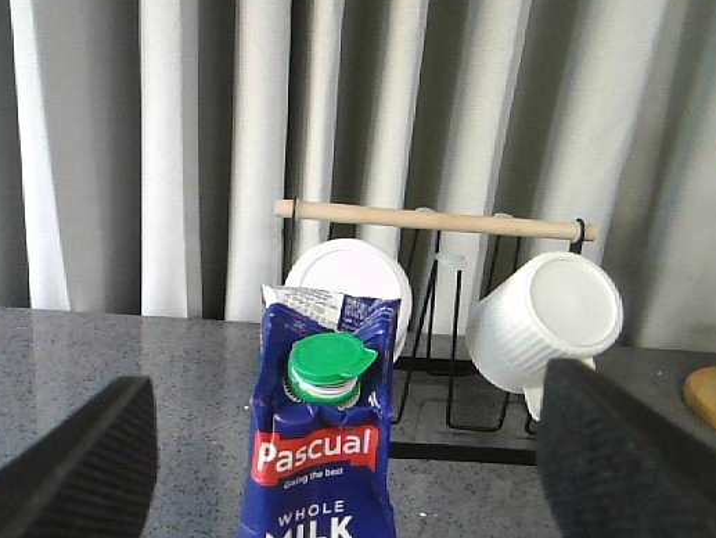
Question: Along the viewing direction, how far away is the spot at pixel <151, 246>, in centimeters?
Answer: 65.9

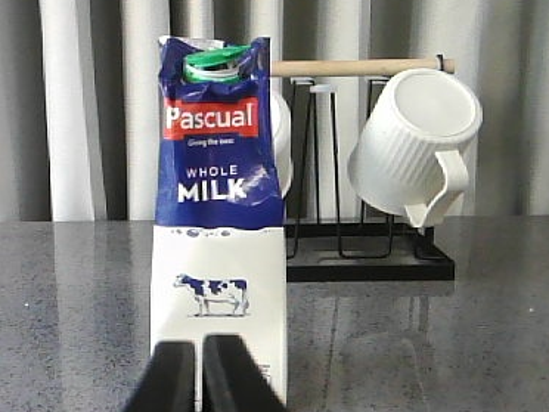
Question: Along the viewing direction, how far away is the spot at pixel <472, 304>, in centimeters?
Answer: 56.5

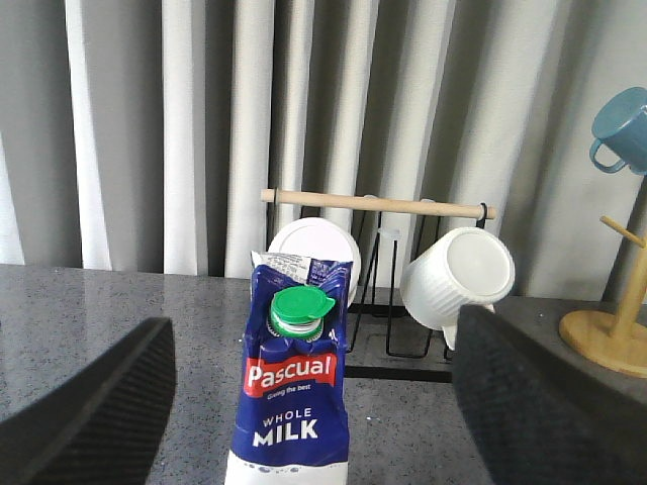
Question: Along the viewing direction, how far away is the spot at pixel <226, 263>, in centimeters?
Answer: 69.3

